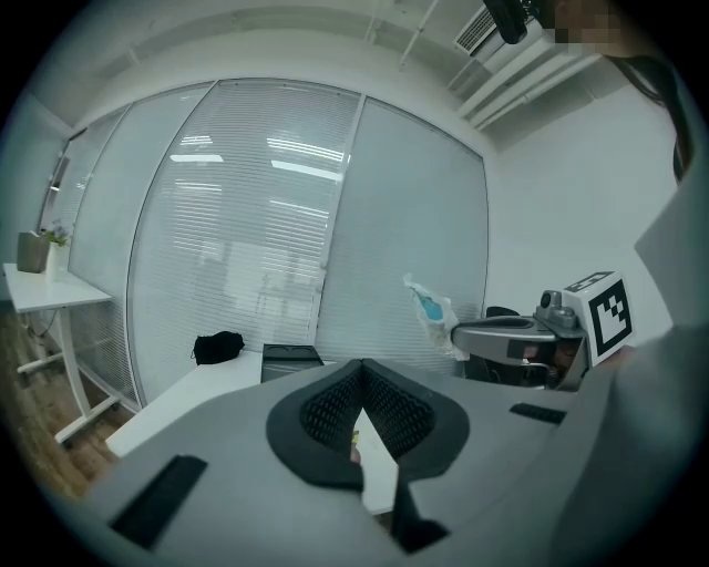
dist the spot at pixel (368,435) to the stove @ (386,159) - not in view
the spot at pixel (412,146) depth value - 862 millimeters
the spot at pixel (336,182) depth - 742 millimeters
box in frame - yes
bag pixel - (430,311)
